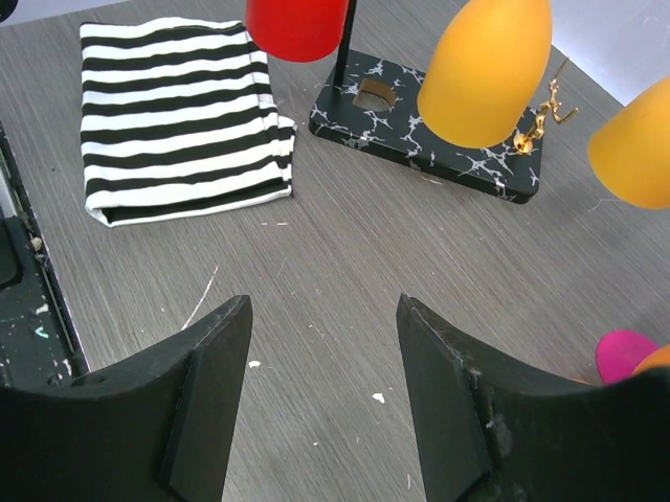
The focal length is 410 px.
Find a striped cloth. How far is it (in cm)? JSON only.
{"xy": [186, 136], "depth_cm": 43.2}
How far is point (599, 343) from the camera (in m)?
0.383
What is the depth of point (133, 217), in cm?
38.3
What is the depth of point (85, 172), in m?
0.379
